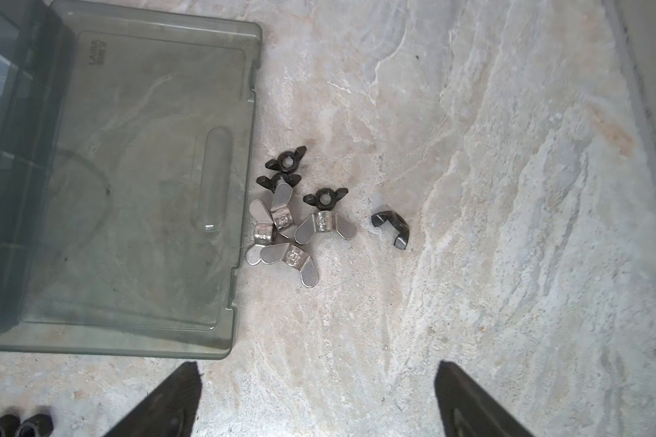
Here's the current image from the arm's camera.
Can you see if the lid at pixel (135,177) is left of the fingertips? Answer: yes
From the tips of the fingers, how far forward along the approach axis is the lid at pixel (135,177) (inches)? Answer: approx. 7.7 inches
